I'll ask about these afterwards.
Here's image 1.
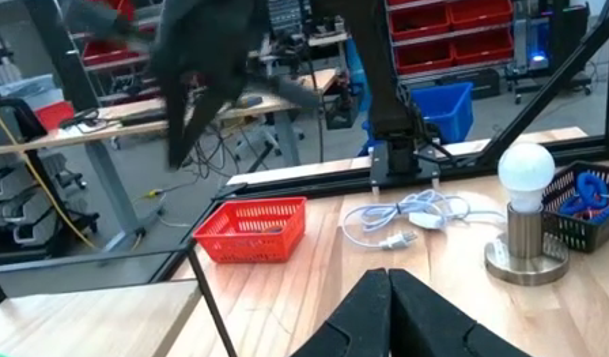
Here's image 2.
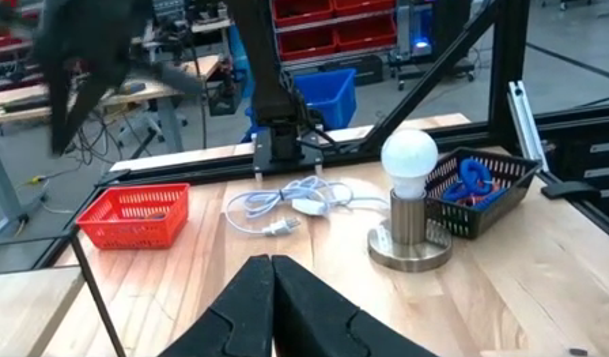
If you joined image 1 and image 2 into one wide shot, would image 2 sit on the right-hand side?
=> Yes
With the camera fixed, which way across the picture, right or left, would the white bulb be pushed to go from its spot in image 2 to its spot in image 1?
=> Right
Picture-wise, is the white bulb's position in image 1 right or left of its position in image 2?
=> Right
